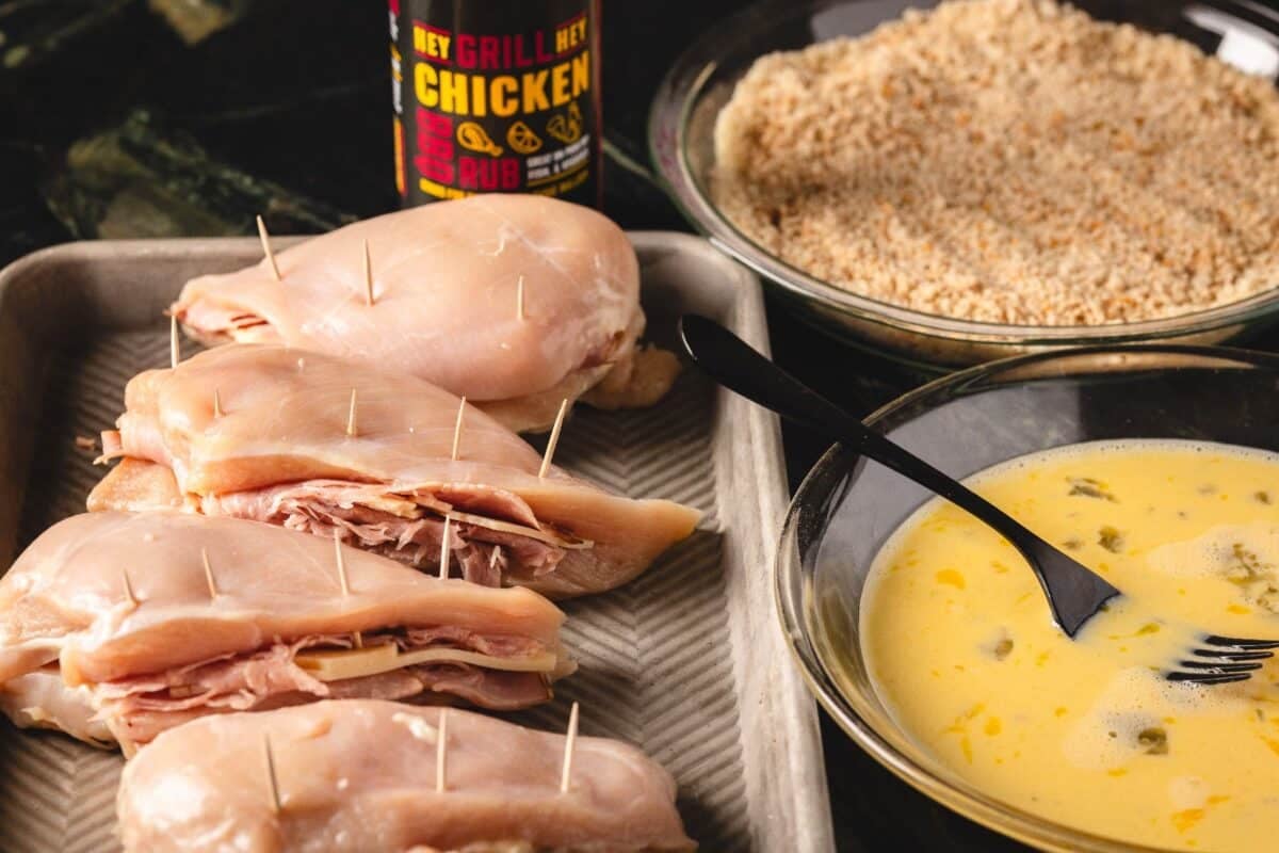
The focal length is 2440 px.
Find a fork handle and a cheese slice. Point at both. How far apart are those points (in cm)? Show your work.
Fork handle: pixel (832, 420), depth: about 69.7 cm
Cheese slice: pixel (398, 659), depth: about 64.6 cm
Offset in the image plane: about 13.5 cm
Depth offset = 69.7 - 64.6 = 5.1 cm
Distance = sqrt(offset in the image plane^2 + depth offset^2) = sqrt(13.5^2 + 5.1^2) = 14.4 cm
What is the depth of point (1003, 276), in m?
0.792
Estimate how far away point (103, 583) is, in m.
0.638
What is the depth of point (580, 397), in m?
0.773
